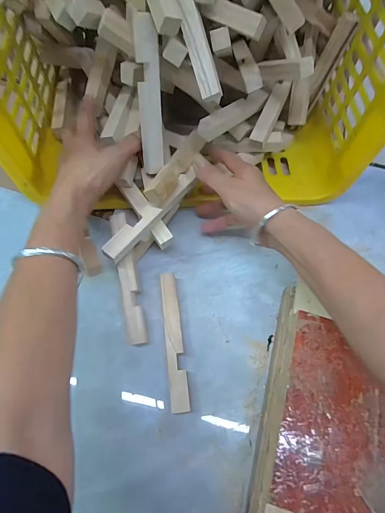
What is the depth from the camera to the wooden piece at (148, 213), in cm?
36.0
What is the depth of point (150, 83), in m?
0.327
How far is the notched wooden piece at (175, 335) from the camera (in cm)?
35.3
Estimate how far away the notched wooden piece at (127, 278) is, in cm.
36.2
